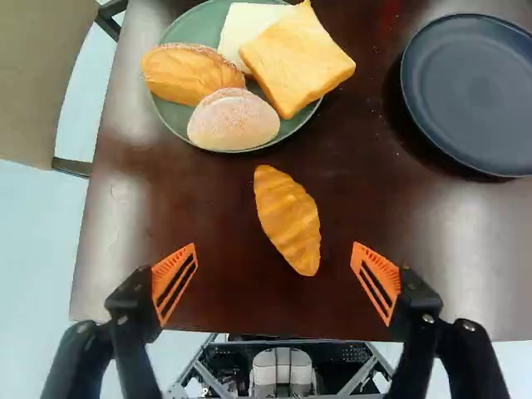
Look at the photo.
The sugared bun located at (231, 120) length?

about 10.4 centimetres

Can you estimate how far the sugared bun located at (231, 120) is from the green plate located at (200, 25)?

about 21.4 centimetres

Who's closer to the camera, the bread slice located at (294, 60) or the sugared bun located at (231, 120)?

the sugared bun

